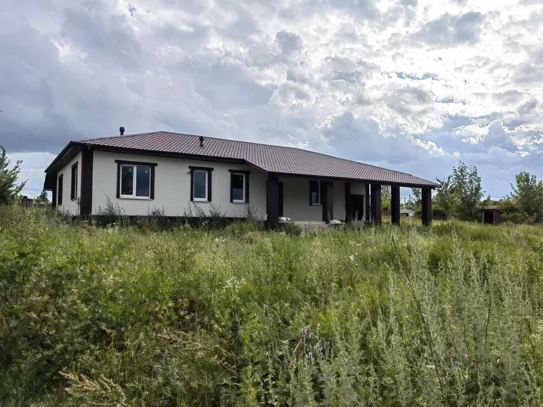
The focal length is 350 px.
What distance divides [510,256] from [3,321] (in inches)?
263

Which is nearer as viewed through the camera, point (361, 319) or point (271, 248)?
point (361, 319)

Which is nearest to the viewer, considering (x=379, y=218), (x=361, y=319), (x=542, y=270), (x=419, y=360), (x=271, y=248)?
(x=419, y=360)

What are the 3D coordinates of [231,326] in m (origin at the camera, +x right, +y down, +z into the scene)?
(-0.32, 1.00, 2.87)

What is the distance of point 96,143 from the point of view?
1395 centimetres

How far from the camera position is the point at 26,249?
12.1 ft

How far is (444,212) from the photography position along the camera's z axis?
3231 centimetres

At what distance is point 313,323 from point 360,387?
40.7 inches

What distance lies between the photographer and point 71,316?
3.15 meters

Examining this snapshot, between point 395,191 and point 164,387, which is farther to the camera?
point 395,191

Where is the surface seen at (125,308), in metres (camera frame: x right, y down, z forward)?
(-1.38, 0.99, 3.31)

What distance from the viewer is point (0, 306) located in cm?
329

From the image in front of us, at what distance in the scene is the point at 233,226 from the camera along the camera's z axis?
519 inches

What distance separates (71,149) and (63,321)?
1397 centimetres

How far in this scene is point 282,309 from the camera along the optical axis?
11.5 feet

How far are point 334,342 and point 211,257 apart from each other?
2.84 metres

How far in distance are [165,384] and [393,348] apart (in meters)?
1.70

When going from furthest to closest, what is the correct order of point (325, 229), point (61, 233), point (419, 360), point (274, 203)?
point (274, 203)
point (325, 229)
point (61, 233)
point (419, 360)

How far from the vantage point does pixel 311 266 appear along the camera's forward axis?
4930 millimetres

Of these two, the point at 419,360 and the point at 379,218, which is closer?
the point at 419,360

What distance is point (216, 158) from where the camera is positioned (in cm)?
1647

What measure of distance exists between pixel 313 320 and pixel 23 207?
42.8 feet

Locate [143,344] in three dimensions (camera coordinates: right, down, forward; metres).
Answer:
(-1.07, 1.18, 2.93)
